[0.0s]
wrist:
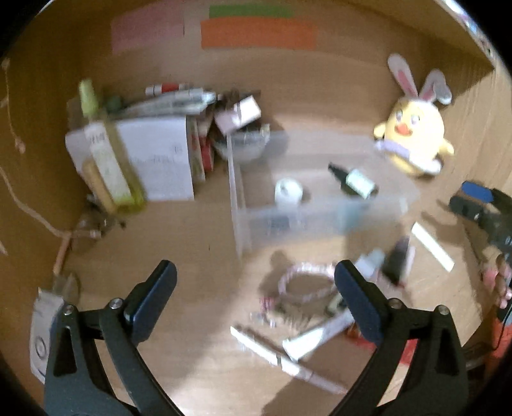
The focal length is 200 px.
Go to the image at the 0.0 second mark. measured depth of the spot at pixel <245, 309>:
186 mm
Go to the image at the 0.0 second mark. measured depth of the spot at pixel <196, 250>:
235 mm
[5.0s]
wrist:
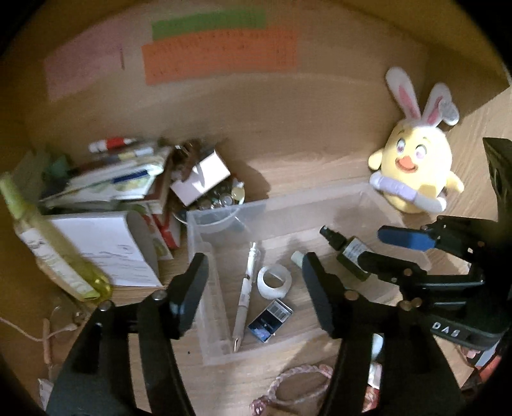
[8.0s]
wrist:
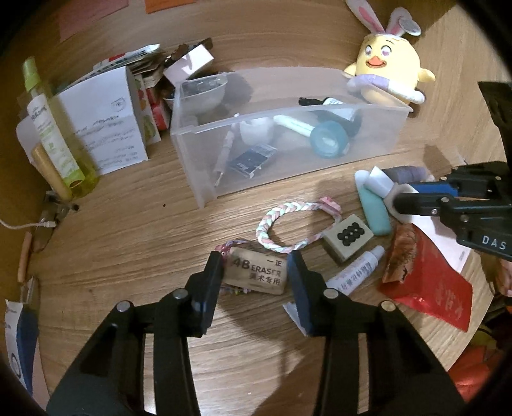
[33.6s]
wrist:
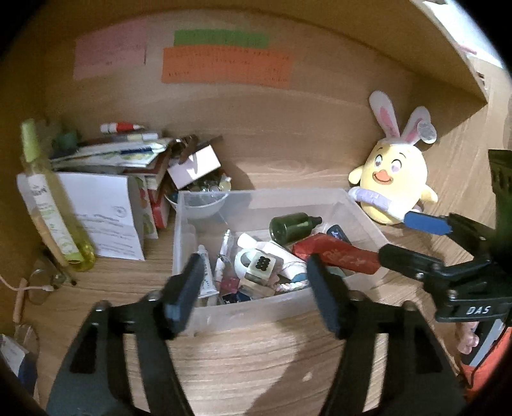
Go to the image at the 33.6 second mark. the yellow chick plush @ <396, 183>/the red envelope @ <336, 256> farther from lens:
the yellow chick plush
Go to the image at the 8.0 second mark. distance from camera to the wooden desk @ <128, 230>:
160 mm
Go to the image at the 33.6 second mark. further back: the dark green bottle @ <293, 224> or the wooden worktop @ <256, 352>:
the dark green bottle
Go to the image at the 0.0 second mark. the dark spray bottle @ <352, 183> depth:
270 mm
